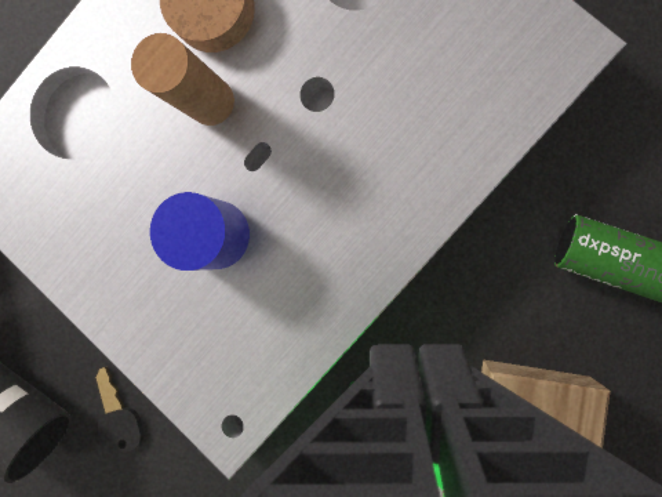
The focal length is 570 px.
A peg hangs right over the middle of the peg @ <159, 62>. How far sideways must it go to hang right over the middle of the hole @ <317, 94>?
Approx. 4.1cm
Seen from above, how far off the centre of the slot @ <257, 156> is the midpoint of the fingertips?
Approx. 8.6cm
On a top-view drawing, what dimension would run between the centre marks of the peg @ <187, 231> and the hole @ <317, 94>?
Approx. 6.5cm
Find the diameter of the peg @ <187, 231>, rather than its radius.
Approx. 2.6cm
